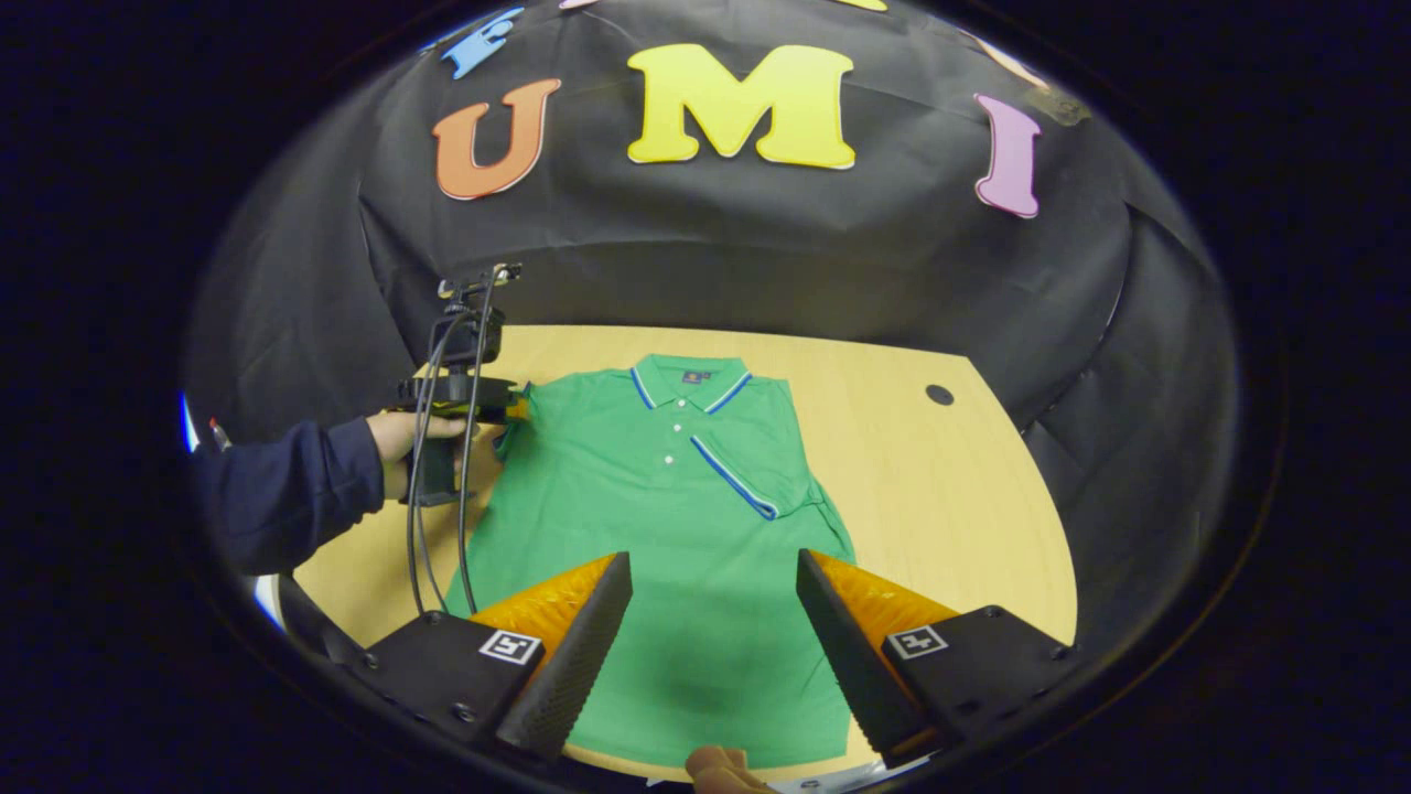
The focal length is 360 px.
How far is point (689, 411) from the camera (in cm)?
46.7
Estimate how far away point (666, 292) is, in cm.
59.9
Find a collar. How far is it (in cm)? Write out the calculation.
Position in the image: (658, 384)
Edge pixels: (633, 382), (742, 386)
Apparent size = sqrt((742 - 633)**2 + (386 - 382)**2) = 109 px
True size ~ 15.9 cm
Depth = focal length * true size / apparent size = 360 * 15.9 / 109 = 52.5 cm
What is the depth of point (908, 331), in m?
0.590
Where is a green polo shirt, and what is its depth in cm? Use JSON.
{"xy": [654, 472], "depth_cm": 38.7}
